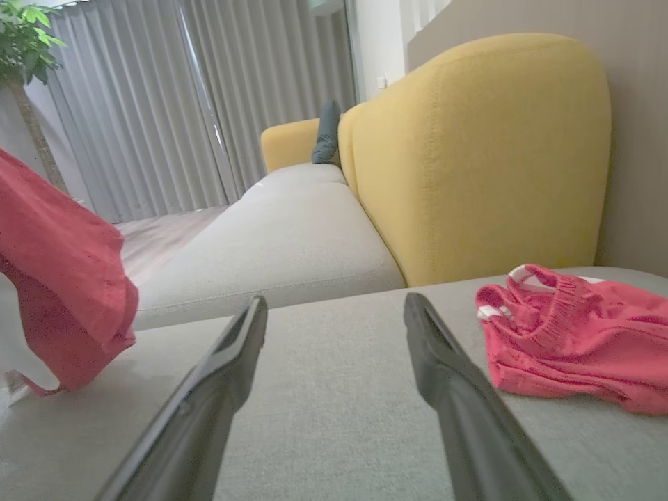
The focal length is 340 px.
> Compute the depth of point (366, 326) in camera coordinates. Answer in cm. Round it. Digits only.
37
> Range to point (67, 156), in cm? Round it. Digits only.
348
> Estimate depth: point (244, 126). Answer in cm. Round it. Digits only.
367
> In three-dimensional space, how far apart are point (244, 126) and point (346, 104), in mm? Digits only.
1081
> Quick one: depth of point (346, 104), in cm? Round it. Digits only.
365
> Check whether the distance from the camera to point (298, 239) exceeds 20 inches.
Yes
